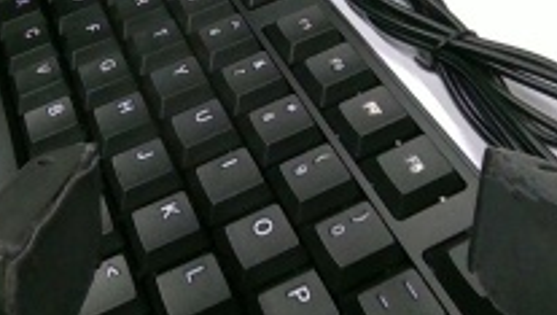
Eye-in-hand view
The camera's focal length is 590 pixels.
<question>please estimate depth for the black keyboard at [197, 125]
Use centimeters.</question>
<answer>15.7 cm</answer>
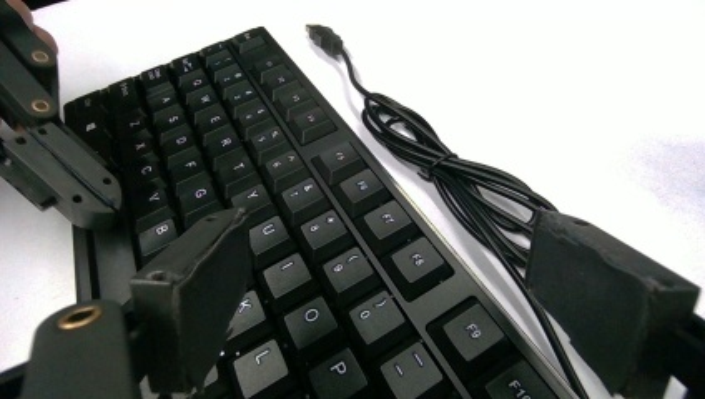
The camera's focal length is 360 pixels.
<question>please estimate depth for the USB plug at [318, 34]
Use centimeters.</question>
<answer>24.3 cm</answer>
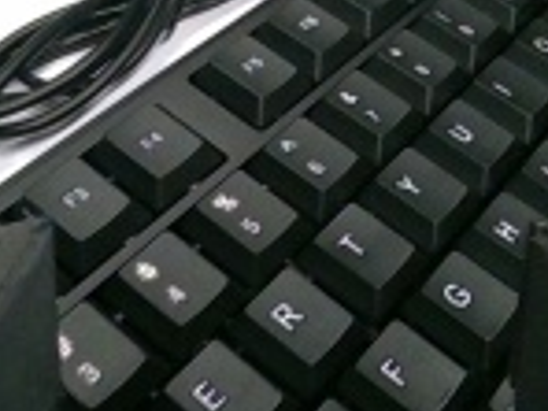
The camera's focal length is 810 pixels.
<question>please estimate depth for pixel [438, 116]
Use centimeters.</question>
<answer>16.4 cm</answer>
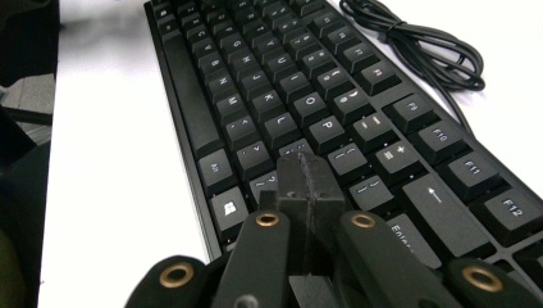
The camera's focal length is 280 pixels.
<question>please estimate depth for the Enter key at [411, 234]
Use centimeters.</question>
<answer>10.5 cm</answer>
